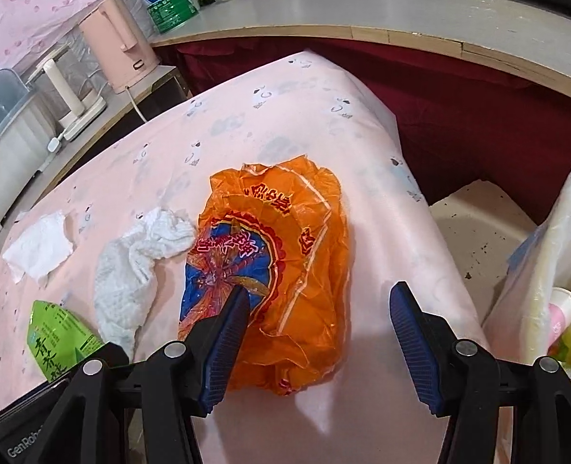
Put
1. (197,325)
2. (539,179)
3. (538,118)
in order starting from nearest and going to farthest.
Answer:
(197,325), (538,118), (539,179)

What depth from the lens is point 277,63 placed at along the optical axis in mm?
296

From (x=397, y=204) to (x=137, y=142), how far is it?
0.984ft

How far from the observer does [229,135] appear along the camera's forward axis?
0.773 ft

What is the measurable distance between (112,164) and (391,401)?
0.357 meters

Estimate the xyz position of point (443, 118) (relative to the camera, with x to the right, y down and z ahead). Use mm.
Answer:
(214, -157, 348)

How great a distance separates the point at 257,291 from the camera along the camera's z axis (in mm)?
134

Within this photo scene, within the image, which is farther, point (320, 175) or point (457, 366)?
point (320, 175)

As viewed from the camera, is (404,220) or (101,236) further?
(101,236)

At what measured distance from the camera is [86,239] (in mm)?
243

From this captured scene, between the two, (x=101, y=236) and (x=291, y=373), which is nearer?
(x=291, y=373)

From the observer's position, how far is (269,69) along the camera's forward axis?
0.291m

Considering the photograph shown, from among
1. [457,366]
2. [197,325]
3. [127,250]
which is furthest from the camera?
[127,250]

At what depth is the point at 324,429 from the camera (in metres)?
0.101

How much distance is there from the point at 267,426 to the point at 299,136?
0.176m

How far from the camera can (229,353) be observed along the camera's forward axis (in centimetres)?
9.1

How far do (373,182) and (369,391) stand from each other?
0.107 metres

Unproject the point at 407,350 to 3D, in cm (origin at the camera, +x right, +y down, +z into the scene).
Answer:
(4.0, 4.1, 8.9)

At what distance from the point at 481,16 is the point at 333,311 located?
0.311 metres

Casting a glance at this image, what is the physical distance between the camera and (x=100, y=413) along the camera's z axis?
52mm

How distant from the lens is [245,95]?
26.6 centimetres

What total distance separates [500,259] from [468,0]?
13.50 inches

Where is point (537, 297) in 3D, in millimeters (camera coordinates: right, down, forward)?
(93, 27, 81)
